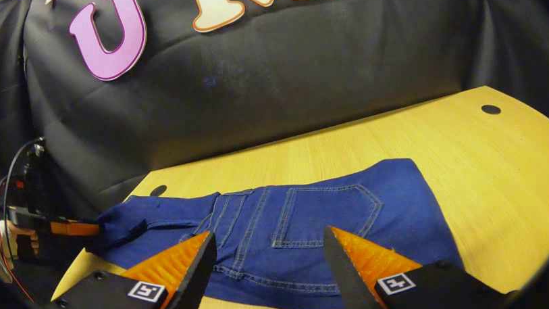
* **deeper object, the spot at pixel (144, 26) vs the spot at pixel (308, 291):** spot at pixel (144, 26)
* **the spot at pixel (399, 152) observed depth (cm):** 34.2
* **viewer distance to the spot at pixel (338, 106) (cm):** 47.0
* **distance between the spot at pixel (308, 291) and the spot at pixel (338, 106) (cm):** 42.2
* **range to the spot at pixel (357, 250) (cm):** 11.2
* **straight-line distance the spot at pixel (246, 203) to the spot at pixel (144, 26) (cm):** 49.0
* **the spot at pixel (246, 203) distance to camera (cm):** 34.2
